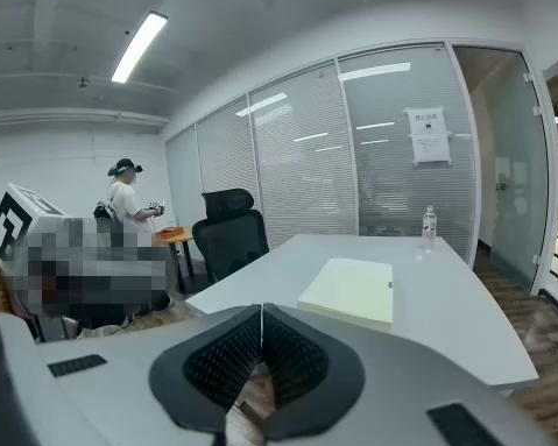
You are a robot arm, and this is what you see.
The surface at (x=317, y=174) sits 66 in from the camera.
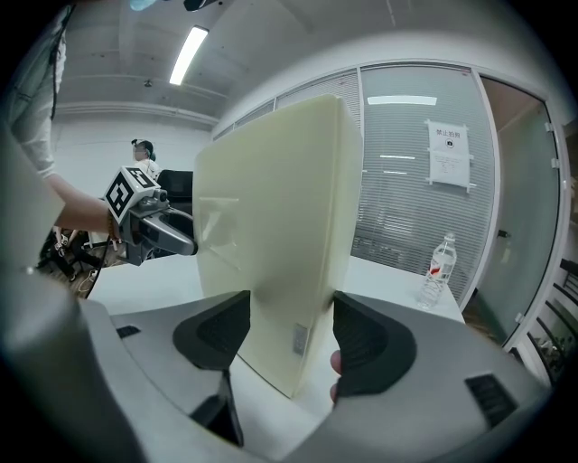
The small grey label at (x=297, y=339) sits 3 in from the camera.
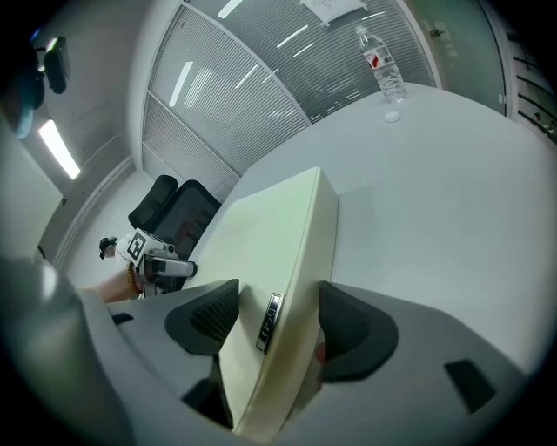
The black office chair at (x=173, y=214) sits 24 in from the camera.
